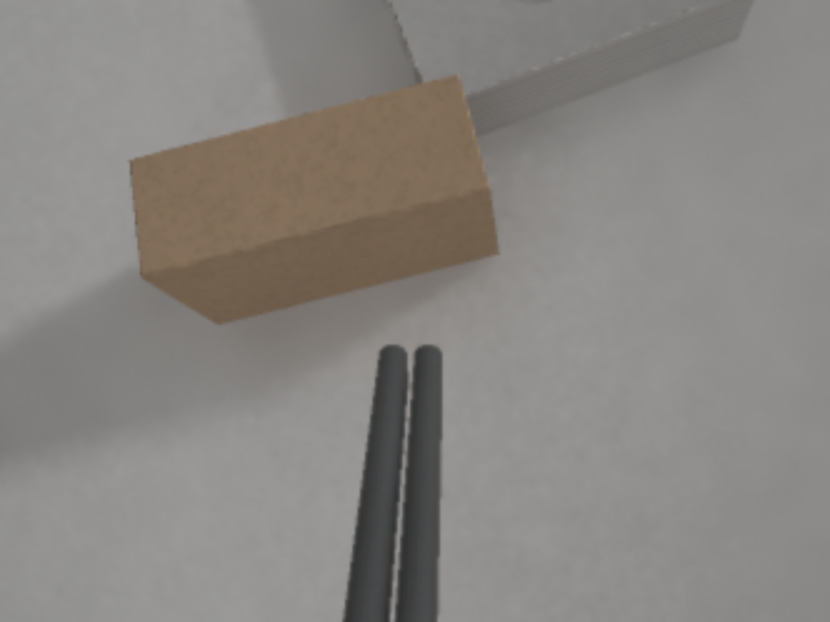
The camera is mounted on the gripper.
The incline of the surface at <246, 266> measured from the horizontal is 90°.
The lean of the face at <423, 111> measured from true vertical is 90°.
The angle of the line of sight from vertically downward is 17°.
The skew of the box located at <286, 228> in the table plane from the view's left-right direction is 12°.
